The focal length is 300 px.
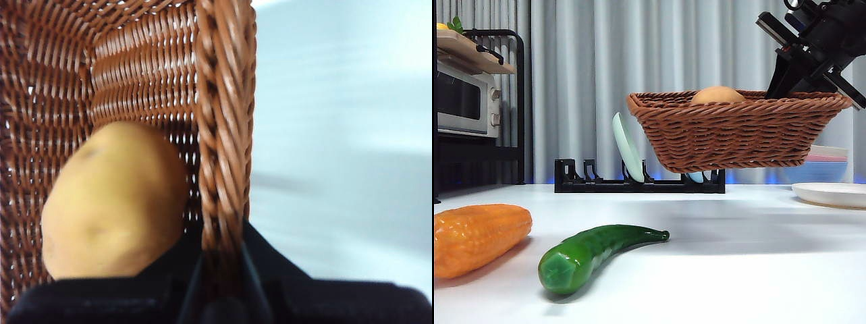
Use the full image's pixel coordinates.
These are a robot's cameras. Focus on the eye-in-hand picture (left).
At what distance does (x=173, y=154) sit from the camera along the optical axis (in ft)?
0.51

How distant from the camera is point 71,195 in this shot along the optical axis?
5.21 inches

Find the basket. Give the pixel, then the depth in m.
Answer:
(222,121), 0.096 m

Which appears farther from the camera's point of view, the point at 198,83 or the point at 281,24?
the point at 281,24

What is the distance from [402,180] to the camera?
0.743ft

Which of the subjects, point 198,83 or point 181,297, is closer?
point 181,297

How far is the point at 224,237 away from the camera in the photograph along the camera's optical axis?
9.8cm

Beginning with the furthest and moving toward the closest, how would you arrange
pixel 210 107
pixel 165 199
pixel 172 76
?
pixel 172 76, pixel 165 199, pixel 210 107

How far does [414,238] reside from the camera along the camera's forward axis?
8.46 inches

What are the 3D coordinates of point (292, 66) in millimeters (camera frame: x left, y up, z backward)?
(-69, 92, -295)

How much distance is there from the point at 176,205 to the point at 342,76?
0.651ft

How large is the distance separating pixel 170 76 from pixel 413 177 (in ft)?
0.61

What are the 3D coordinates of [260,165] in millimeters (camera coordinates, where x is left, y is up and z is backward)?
(-37, -4, -292)

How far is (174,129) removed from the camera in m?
0.18

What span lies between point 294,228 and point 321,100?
0.12 metres

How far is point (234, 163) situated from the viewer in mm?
96

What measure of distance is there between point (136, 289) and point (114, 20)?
0.19 meters

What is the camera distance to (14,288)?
0.20 meters

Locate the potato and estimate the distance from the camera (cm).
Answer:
[112,199], 13.0 cm
